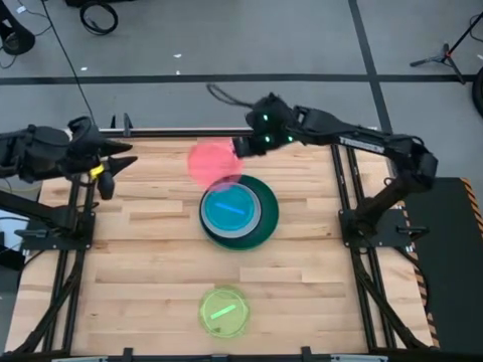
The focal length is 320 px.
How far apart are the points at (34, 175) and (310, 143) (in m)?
0.57
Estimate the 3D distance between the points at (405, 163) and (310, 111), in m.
0.23
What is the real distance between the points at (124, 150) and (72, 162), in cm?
12.4
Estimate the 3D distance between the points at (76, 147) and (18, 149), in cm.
9.6
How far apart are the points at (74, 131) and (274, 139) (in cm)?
45.5
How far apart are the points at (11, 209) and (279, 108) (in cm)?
69.6
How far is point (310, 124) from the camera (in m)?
0.71
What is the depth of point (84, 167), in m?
0.62
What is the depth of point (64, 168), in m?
0.60
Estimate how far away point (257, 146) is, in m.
0.84
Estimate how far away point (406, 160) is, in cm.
66.0
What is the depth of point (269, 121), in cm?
75.1
